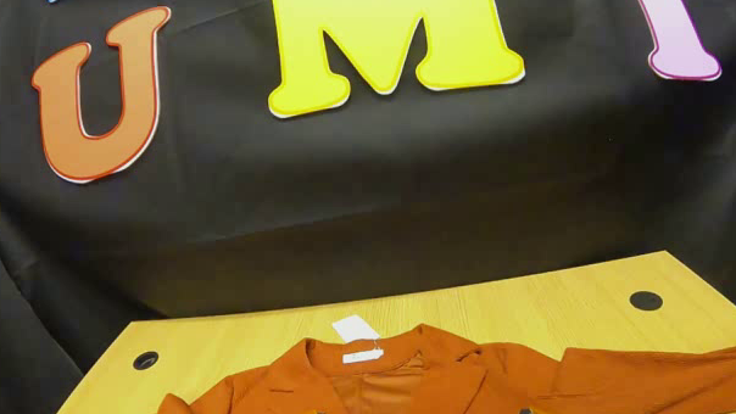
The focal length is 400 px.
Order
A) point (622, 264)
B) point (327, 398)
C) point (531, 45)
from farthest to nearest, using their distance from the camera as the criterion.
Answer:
point (622, 264) > point (531, 45) > point (327, 398)

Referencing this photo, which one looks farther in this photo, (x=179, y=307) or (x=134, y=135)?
(x=179, y=307)

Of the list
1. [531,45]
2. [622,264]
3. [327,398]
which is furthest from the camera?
[622,264]

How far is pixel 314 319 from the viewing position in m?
0.596

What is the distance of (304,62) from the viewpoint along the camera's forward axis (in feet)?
1.624

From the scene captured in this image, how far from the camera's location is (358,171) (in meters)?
0.536

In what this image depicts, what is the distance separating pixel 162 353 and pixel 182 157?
371 millimetres

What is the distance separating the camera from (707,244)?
541 millimetres

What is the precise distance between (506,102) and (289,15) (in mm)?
328

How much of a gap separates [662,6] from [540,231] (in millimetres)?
493

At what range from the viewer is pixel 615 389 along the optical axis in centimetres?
30.4

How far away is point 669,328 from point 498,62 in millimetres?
470

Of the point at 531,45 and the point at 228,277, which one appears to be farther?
the point at 228,277

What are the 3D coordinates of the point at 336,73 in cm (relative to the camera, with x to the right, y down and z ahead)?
(-4.6, -20.4, 49.8)

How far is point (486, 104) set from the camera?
49.1cm

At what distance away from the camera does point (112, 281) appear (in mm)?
640

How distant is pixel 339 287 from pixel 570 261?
0.392 metres

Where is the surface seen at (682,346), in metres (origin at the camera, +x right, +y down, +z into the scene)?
(0.386, 0.185, 0.335)

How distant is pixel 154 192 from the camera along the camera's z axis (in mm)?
556

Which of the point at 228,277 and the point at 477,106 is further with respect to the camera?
the point at 228,277

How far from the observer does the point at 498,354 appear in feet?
1.326

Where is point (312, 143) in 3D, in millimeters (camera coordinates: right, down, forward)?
(-77, -100, 525)

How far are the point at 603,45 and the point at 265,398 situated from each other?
0.711m
